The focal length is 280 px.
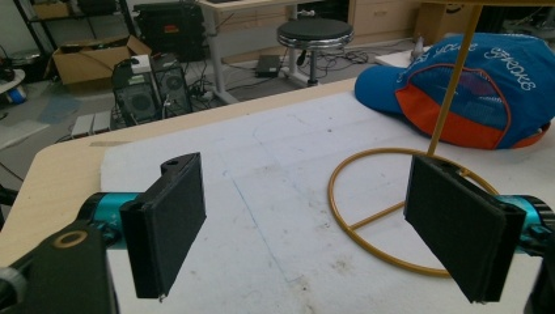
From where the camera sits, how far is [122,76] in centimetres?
137.9

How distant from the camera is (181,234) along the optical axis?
0.08m

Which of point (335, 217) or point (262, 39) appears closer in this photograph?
point (335, 217)

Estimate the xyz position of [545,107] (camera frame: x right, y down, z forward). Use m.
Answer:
(0.275, -0.049, 0.288)

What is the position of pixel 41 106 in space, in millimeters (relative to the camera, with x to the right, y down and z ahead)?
(-1673, -352, 1999)

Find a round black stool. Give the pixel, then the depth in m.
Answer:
[312, 32], 1.114 m

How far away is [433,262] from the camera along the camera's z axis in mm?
213

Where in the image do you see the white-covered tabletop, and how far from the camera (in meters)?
(262, 172), 0.309 meters

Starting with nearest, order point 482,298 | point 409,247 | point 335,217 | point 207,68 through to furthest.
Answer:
point 482,298
point 409,247
point 335,217
point 207,68

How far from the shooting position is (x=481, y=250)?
68 millimetres

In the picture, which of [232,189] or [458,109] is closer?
[232,189]

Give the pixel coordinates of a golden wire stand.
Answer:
(394, 216)

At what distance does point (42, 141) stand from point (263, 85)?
55.75 inches

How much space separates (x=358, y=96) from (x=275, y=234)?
283 millimetres

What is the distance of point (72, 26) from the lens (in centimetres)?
249.4

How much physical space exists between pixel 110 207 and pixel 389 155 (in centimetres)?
30.5

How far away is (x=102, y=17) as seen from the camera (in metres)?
2.52

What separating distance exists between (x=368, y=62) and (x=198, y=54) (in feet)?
5.13

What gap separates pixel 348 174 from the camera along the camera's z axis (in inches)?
11.79

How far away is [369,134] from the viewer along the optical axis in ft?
1.19
